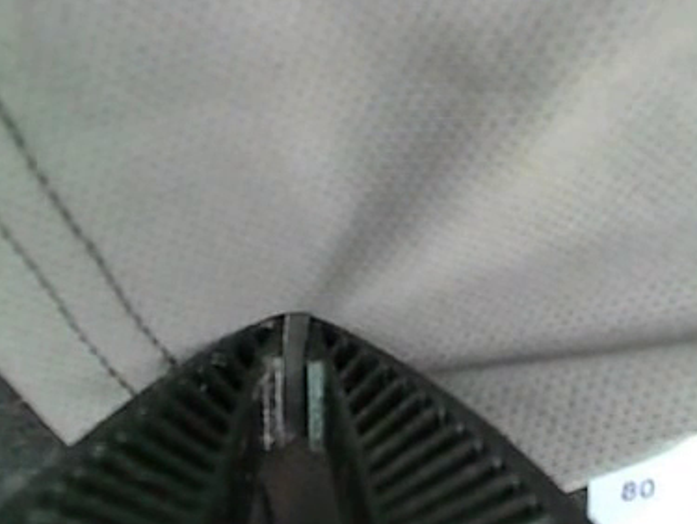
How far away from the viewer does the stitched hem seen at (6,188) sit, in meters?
Somewhere near 0.140 meters.
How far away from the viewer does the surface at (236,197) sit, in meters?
Somewhere near 0.140 meters.
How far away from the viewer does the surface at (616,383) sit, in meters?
Somewhere near 0.153 meters.
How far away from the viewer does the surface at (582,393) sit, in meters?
Somewhere near 0.153 meters.
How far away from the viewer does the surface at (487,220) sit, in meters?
Somewhere near 0.130 meters.
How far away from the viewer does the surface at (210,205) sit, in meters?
Somewhere near 0.141 meters.
